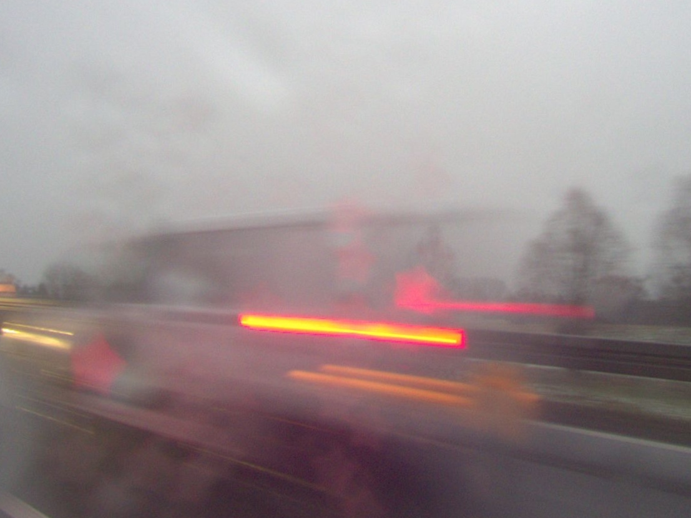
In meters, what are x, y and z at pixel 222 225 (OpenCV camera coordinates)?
(-0.80, -0.22, 4.19)

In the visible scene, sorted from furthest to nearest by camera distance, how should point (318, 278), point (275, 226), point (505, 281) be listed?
point (275, 226) > point (318, 278) > point (505, 281)

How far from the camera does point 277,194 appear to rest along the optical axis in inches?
150

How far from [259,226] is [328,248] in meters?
0.65

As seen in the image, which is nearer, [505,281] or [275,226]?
[505,281]

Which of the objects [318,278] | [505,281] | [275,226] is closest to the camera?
[505,281]

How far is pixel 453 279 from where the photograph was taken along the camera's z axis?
281 centimetres

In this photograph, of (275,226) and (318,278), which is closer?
(318,278)

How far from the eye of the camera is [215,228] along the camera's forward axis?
14.0ft

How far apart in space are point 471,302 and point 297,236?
129 centimetres

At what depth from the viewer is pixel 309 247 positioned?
3.58 metres

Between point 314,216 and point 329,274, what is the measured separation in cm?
41

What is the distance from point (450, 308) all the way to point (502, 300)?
9.9 inches

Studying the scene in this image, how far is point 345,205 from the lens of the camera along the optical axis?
3.43m

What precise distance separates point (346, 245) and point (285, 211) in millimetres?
626

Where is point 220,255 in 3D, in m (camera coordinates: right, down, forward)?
(-0.82, -0.02, 4.22)

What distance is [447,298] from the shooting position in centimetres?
282

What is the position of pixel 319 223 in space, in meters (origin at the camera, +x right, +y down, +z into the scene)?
(-0.14, -0.20, 3.57)

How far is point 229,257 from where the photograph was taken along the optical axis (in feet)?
13.1

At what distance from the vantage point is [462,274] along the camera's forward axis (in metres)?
2.77

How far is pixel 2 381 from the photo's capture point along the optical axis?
1490 cm

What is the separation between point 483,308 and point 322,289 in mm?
1012
